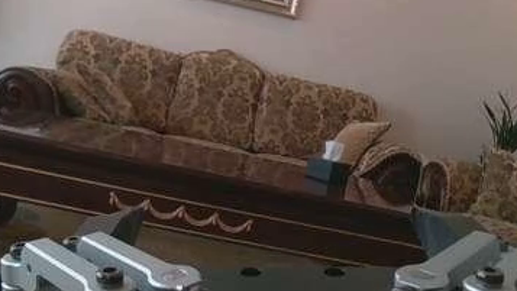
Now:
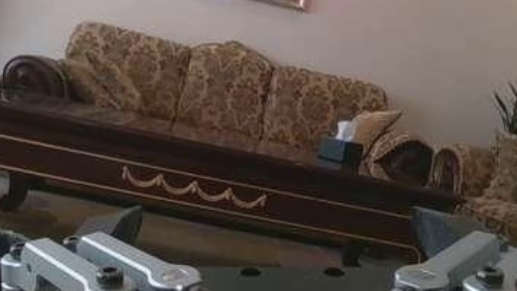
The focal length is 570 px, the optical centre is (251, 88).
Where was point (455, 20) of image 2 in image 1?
[446, 29]
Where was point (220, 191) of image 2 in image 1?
[207, 216]
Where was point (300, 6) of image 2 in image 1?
[291, 14]
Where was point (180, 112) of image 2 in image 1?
[170, 121]
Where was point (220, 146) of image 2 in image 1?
[207, 172]
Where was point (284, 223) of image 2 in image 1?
[270, 248]
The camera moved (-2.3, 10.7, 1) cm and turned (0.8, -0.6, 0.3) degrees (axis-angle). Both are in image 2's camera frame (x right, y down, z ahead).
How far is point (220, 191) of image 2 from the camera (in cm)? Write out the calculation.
In image 1: (207, 216)
Lens distortion: small
Corrected for the turn = (207, 216) rotated by (-0.8, 0.6, -0.3) degrees = (214, 225)
Disparity in y = 225 - 191 = 34 px
Pixels from centre = 225 - 88 = 137 px
Depth = (focal length * move down - pixels from centre * move ahead) / disparity = (570 * 10.7 - 137 * 1) / 34 = (6099 - 137) / 34 = 5962 / 34 = 175.4 cm
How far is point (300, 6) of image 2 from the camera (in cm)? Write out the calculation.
In image 1: (291, 14)
Lens distortion: small
Corrected for the turn = (291, 14) rotated by (-0.8, 0.6, -0.3) degrees = (297, 22)
Disparity in y = 22 - 6 = 16 px
Pixels from centre = 22 - 88 = -66 px
Depth = (focal length * move down - pixels from centre * move ahead) / disparity = (570 * 10.7 - (-66) * 1) / 16 = (6099 - (-66)) / 16 = 6165 / 16 = 385.3 cm
